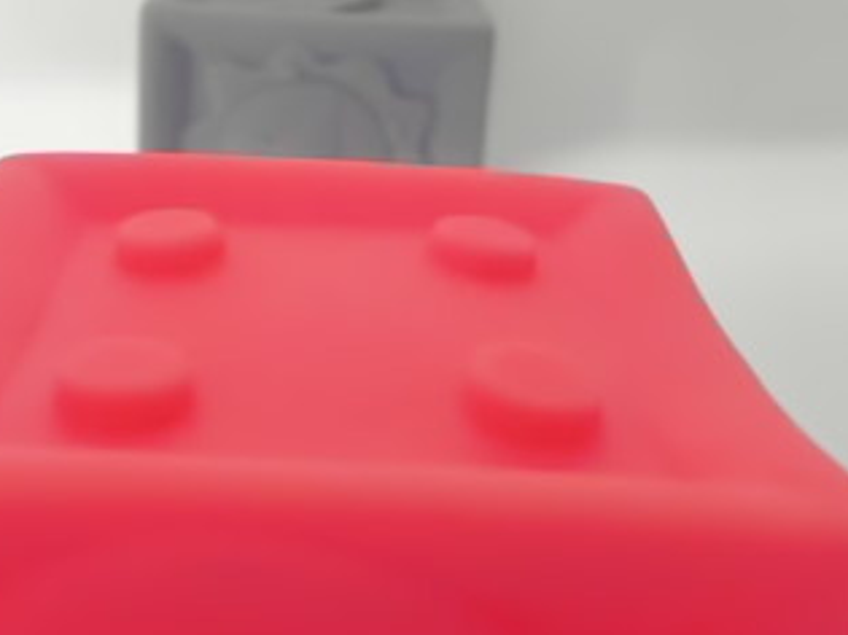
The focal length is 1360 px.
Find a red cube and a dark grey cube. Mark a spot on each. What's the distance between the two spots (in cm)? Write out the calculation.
Red cube: at (235, 485), depth ≈ 6.7 cm
Dark grey cube: at (270, 55), depth ≈ 21.3 cm
Difference across the image ≈ 3.4 cm
Depth difference = 21.3 - 6.7 = 14.6 cm
Straight-line distance = √(difference across the image² + depth difference²) = √(3.4² + 14.6²) = 15.0 cm
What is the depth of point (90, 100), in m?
0.27
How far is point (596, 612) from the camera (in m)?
0.07
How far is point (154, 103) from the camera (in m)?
0.21
